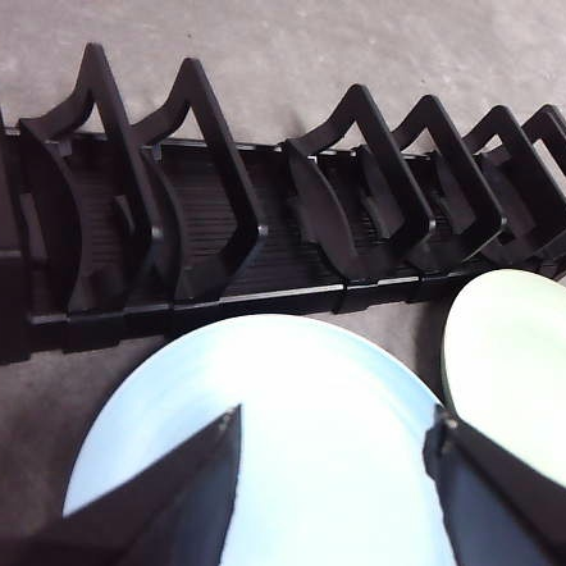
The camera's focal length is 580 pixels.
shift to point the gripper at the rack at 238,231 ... left: 4.5 centimeters, up: 1.3 centimeters
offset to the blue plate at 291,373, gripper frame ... left: 2.5 centimeters, down: 6.7 centimeters, forward: 16.7 centimeters
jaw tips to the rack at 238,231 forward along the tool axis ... 14.9 centimeters
